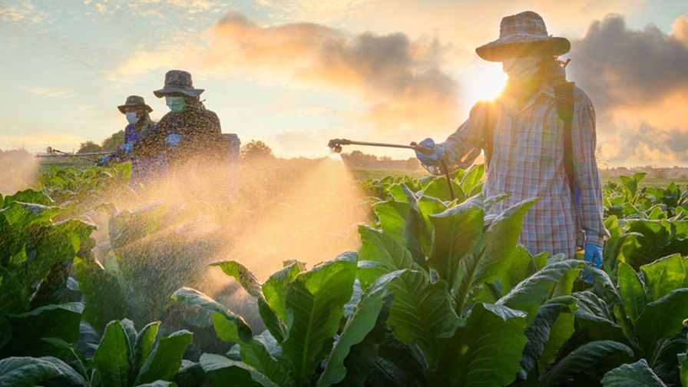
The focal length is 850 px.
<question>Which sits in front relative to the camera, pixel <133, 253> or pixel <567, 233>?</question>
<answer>Pixel <133, 253>.</answer>
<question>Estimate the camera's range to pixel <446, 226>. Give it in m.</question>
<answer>Roughly 1.60 metres.</answer>
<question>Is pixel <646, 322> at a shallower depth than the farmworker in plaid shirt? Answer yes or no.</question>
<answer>Yes.</answer>
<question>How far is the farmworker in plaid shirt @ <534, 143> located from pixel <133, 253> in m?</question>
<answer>Roughly 2.02 metres.</answer>
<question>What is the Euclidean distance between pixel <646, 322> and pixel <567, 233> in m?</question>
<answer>Roughly 1.61 metres.</answer>
